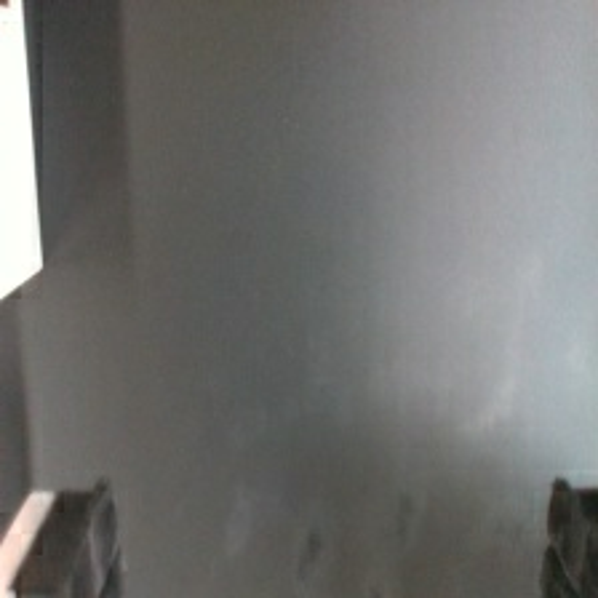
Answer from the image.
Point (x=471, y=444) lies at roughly 17 centimetres from the camera.
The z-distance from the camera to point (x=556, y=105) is 15 centimetres.
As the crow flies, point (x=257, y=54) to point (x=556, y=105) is 11 centimetres.
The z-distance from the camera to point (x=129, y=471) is 17 centimetres.
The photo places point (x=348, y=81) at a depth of 15 centimetres.
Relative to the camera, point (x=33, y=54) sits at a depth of 14 centimetres.
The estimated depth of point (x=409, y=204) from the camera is 15 centimetres.
